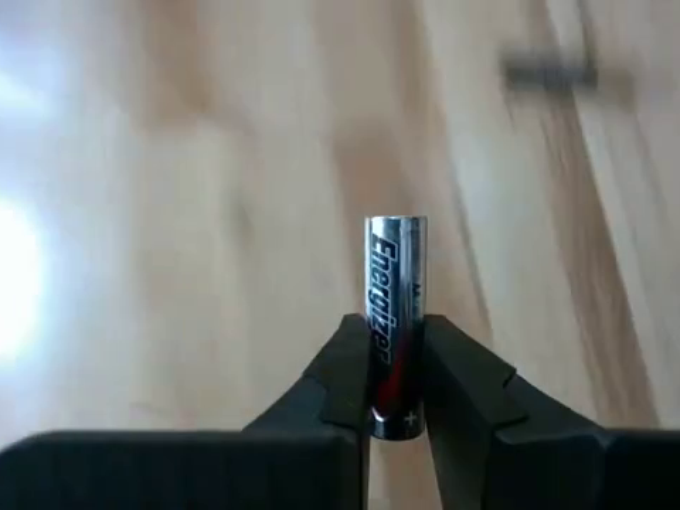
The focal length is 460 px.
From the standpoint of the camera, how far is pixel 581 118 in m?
0.160

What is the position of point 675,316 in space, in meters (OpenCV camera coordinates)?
(0.108, 0.020, 0.142)

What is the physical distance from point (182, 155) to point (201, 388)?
0.096 m

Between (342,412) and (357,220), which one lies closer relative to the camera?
(342,412)

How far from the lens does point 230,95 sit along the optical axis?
19.5cm

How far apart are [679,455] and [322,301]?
0.459 ft

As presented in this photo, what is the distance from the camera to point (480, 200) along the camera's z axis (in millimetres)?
163

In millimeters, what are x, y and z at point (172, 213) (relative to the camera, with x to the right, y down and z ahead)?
(-69, -17, 191)

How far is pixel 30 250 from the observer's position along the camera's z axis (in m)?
0.204

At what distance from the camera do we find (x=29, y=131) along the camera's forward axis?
0.216 meters

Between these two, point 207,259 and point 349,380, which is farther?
point 207,259

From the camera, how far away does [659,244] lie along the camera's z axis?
0.147 metres

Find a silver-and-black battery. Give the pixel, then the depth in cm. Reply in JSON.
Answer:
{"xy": [395, 325], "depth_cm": 8.9}

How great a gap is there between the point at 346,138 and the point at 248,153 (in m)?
0.041

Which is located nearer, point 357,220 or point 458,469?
point 458,469

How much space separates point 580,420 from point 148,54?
0.723 feet

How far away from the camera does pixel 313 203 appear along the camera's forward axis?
178mm

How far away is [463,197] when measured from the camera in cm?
16.5
